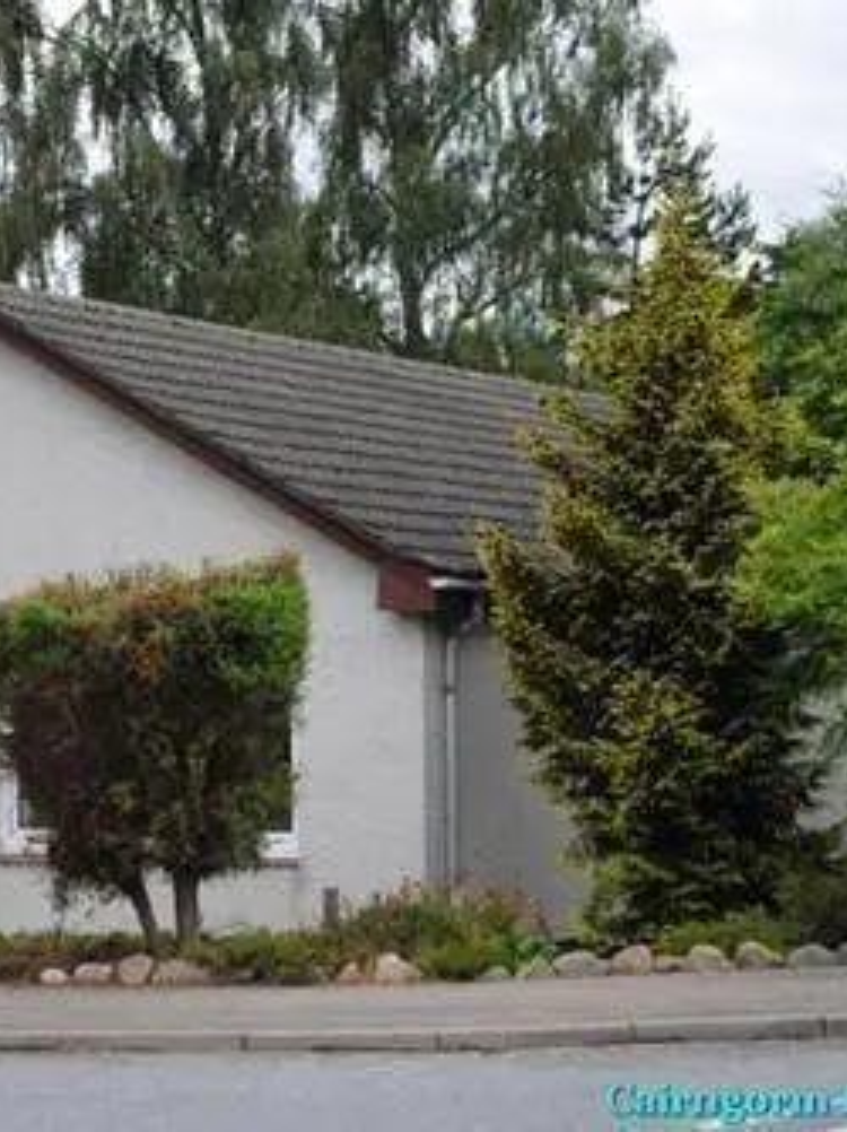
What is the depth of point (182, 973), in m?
16.859
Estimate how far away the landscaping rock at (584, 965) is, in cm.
1671.9
